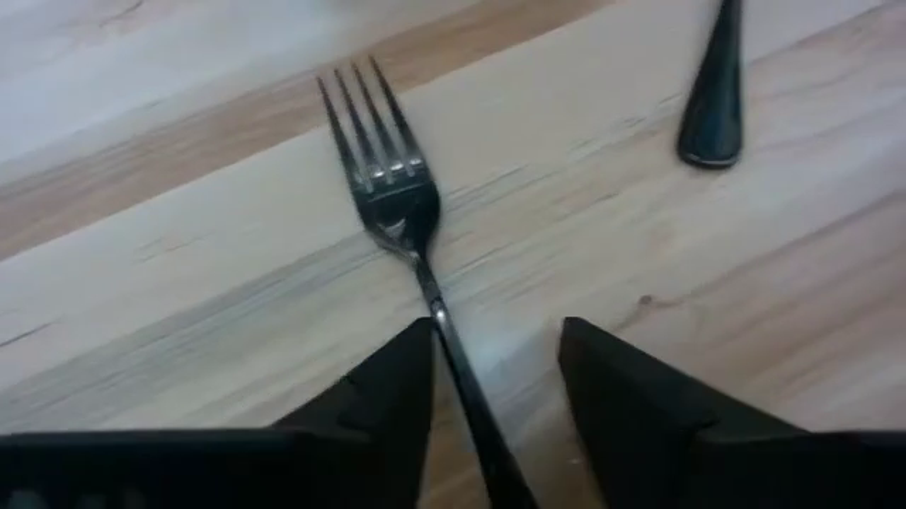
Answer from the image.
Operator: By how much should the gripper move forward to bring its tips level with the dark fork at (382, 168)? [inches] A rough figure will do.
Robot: 1
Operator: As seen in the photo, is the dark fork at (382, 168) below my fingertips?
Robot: no
